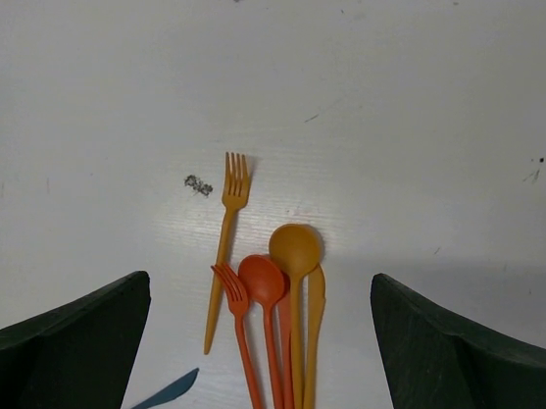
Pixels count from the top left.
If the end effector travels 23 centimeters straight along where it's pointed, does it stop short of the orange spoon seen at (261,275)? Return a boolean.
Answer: False
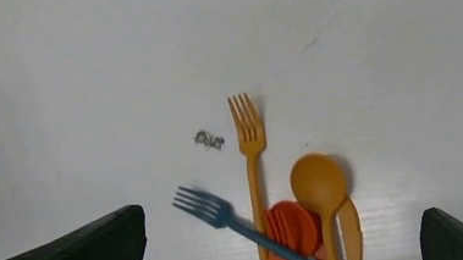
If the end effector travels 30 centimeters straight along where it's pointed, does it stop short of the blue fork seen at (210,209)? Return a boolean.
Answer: False
